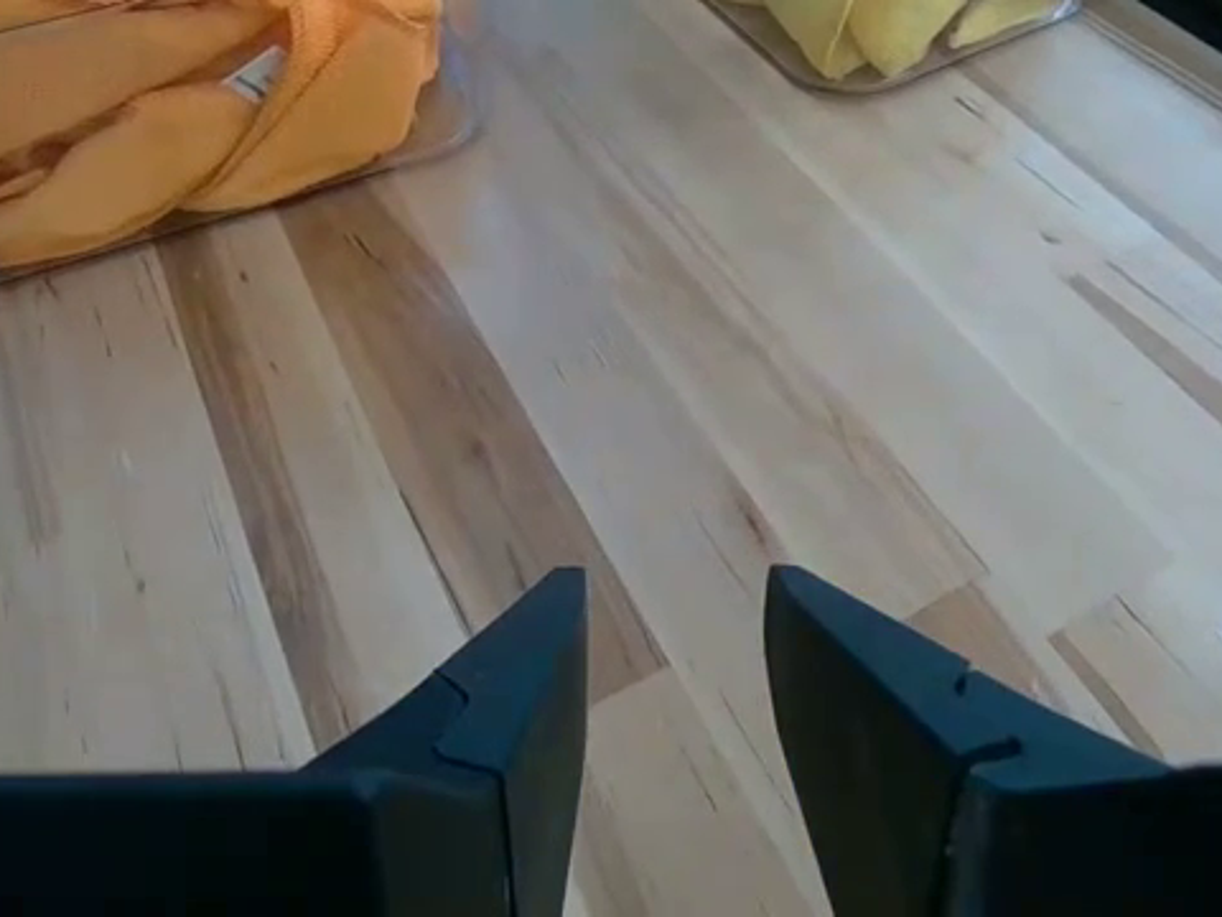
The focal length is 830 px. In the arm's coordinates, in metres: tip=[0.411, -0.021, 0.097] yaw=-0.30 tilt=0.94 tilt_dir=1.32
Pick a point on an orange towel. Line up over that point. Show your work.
Orange towel: at (75, 123)
Going straight down, the gripper lands at: (686, 781)
Offset right in the picture ≈ -0.187 m
Offset up in the picture ≈ 0.189 m
Picture right, in the arm's axes = (cos(yaw), sin(yaw)) = (cos(-0.30), sin(-0.30)) = (0.955, -0.296)
Picture up, in the arm's axes = (-sin(yaw), cos(yaw)) = (0.296, 0.955)
Move = offset right * picture right + offset up * picture up = -0.187 * (0.955, -0.296) + 0.189 * (0.296, 0.955) = (-0.123, 0.236) m
New position = tip + move = (0.411, -0.021) + (-0.123, 0.236) = (0.288, 0.215) m
Distance to move = sqrt((-0.123)^2 + 0.236^2) = 0.266 m
Lined up before the move (within 0.02 m)? 0.266 >= 0.02, so no
